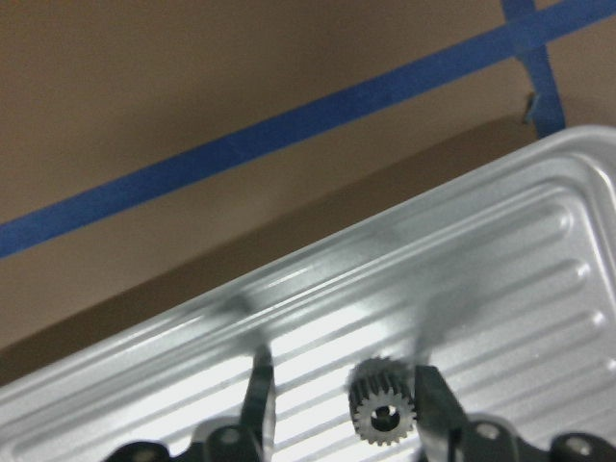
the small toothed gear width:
2.1 centimetres
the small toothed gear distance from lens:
15.4 centimetres
